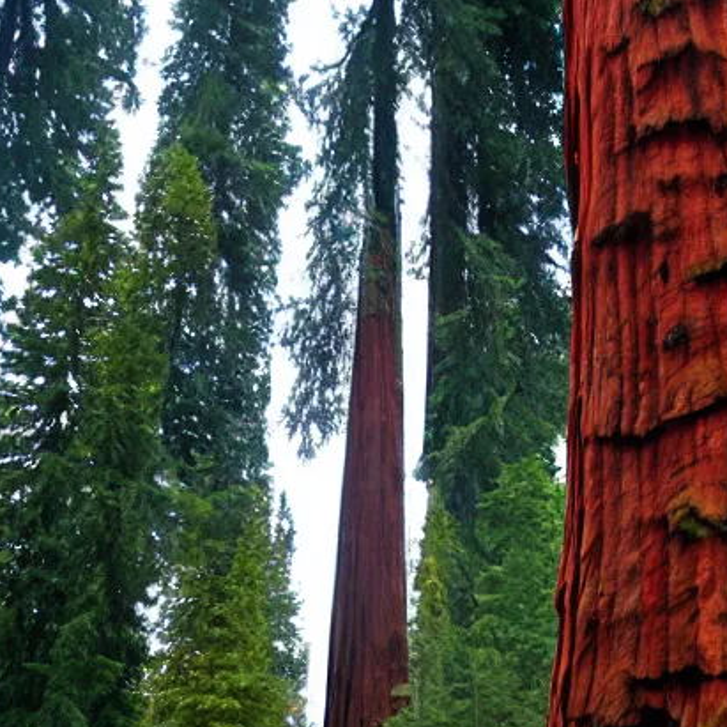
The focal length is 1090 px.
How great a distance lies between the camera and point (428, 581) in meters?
7.95

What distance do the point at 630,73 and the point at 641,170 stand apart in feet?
0.99

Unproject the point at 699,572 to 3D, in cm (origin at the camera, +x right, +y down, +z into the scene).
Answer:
(69, 42, 223)

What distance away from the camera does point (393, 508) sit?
36.6 ft

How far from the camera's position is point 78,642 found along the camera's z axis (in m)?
6.23

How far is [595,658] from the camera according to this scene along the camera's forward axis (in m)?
2.39

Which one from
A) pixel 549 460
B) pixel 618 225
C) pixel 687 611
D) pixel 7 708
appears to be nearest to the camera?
pixel 687 611

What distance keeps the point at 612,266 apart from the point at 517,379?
28.8 ft

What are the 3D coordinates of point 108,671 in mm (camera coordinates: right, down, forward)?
(-1433, 1728, 6231)

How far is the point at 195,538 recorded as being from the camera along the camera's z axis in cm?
640

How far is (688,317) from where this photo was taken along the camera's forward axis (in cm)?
245

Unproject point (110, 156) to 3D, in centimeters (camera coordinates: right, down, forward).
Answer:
(-182, -149, 777)

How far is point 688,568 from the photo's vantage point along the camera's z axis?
225 cm

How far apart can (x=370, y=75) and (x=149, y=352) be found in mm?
6349

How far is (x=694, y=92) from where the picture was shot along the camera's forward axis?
264 cm

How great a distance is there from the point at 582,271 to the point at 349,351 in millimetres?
11551

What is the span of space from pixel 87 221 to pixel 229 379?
20.8 feet

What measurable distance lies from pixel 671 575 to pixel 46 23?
1960cm

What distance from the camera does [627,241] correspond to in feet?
8.68

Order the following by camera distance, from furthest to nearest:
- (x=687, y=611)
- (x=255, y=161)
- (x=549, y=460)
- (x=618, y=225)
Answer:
(x=255, y=161) > (x=549, y=460) > (x=618, y=225) > (x=687, y=611)

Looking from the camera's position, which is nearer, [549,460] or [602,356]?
[602,356]

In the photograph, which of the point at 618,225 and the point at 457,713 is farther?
the point at 457,713

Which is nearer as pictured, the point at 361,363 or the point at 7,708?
the point at 7,708
